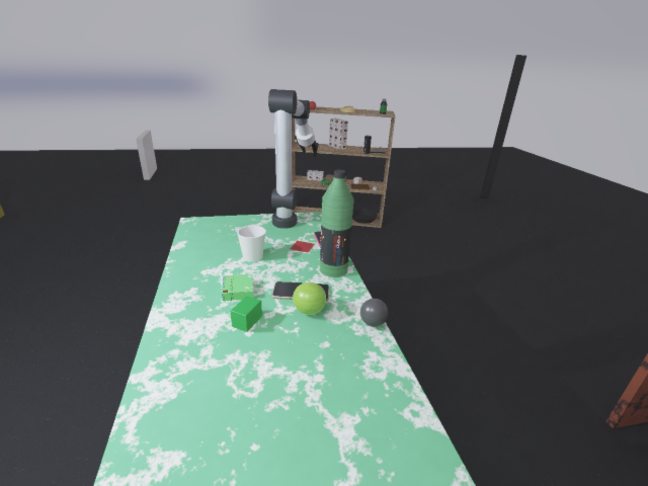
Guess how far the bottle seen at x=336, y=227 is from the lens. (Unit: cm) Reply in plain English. About 100.1 cm.
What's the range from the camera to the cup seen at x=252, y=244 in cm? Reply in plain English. I'd say 109.9 cm.
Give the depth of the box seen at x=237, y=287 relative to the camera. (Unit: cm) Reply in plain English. 96.7 cm or so.
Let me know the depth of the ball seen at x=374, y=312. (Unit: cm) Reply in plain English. I'd say 84.9 cm.
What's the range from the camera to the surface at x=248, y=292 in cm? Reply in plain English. 95.5 cm from the camera.
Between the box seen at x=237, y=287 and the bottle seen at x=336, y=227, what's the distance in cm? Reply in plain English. Somewhere around 31.3 cm.
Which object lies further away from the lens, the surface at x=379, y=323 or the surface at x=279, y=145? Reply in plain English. It would be the surface at x=279, y=145.
